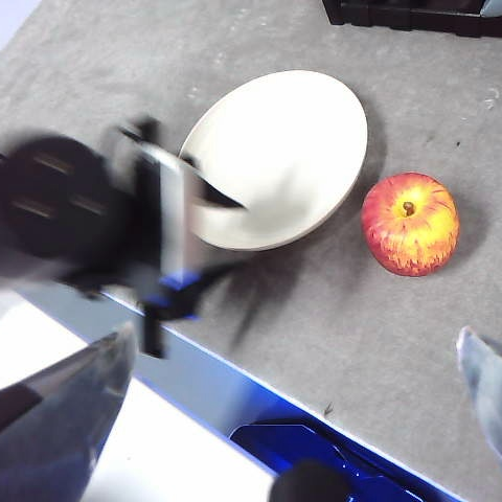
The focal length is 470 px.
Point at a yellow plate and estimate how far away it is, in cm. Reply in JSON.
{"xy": [283, 137], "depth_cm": 48.4}
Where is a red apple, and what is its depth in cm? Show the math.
Location: (410, 222)
Endpoints: (395, 174), (428, 273)
Span in the image = √((428 - 395)² + (273 - 174)²) = 104 px
Actual span ≈ 7.6 cm
Distance = focal length · actual span / span in the image = 470 · 7.6 / 104 = 34.3 cm
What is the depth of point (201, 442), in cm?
37.4
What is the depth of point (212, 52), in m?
0.584
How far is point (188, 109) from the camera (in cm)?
55.5
